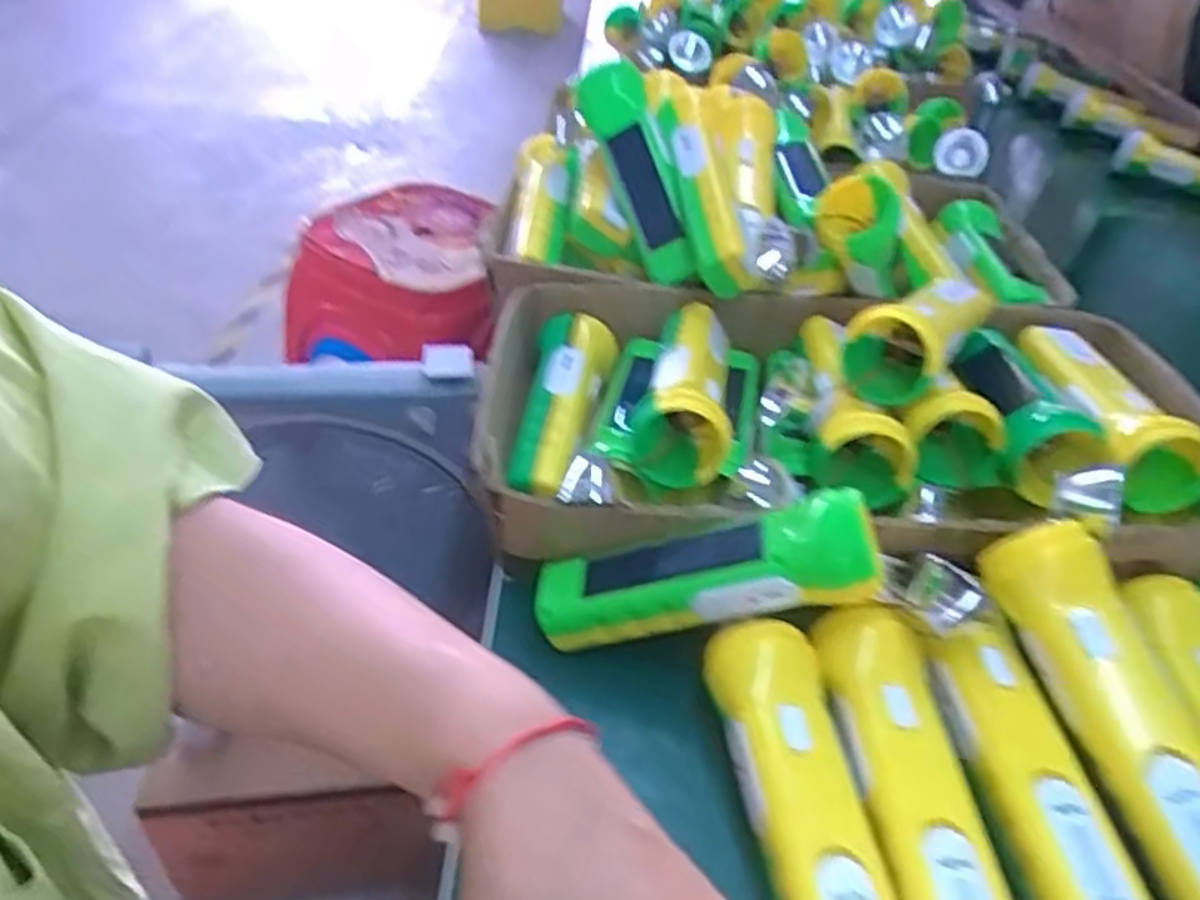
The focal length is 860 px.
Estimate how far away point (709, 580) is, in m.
0.397
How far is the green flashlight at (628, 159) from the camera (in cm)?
60.8
